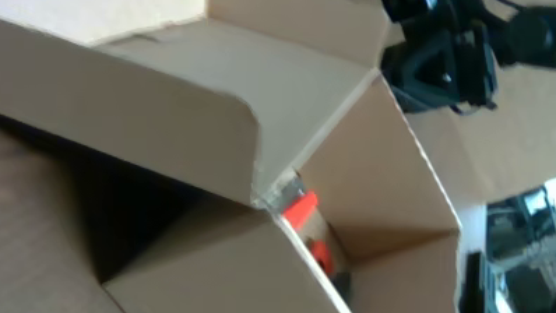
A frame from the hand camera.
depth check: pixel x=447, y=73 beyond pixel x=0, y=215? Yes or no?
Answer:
yes
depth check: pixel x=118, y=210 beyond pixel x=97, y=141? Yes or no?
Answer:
yes
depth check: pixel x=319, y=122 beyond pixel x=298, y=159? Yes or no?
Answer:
yes
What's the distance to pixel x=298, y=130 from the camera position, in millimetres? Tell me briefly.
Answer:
From where the picture was taken, pixel x=298, y=130 is about 209 millimetres away.
